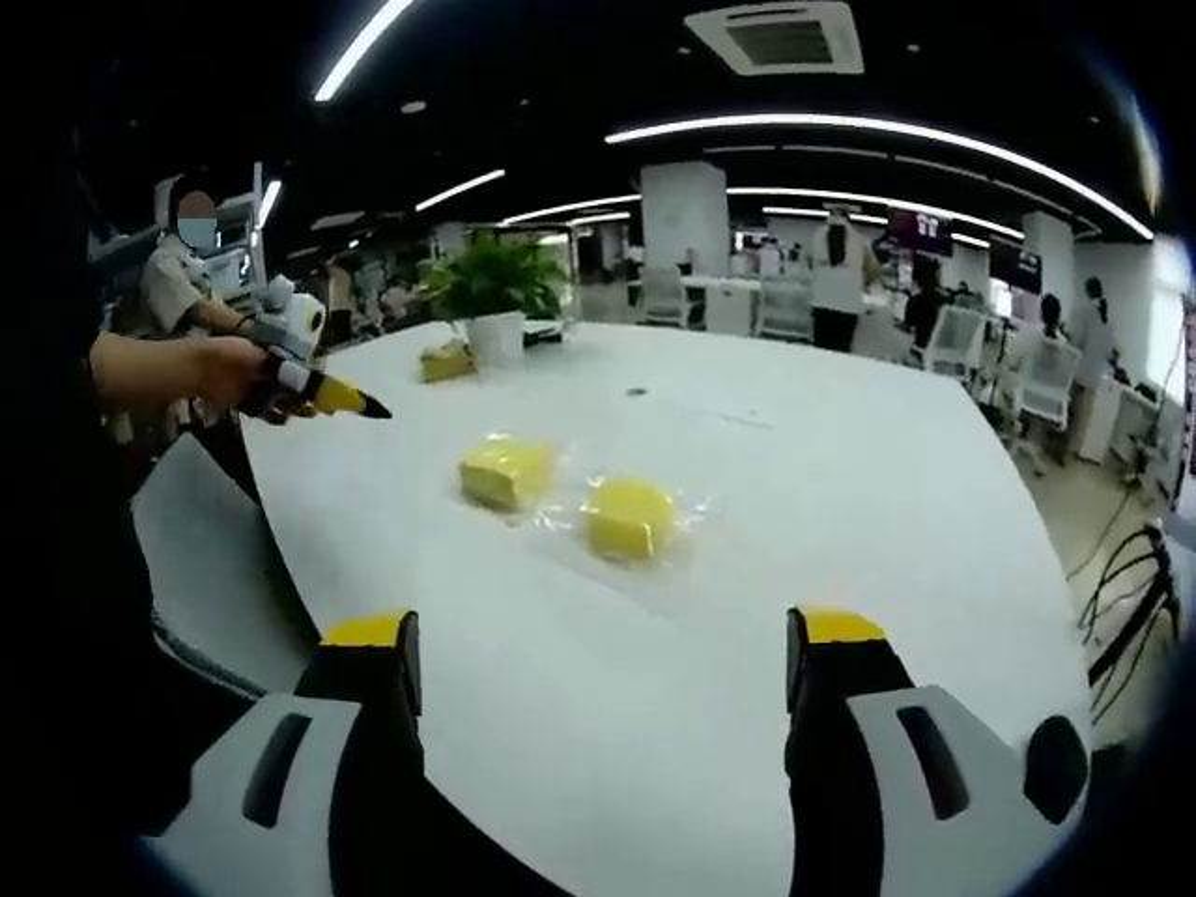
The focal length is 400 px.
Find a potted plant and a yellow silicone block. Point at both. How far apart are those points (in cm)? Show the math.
Potted plant: pixel (496, 284), depth ≈ 84.4 cm
Yellow silicone block: pixel (628, 512), depth ≈ 32.8 cm
Gap in the image plane ≈ 50.1 cm
Depth gap = 84.4 − 32.8 = 51.6 cm
Total distance = √(gap in the image plane² + depth gap²) = √(50.1² + 51.6²) = 71.9 cm
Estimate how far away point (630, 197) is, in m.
4.796
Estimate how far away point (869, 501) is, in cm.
35.8
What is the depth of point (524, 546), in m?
0.350
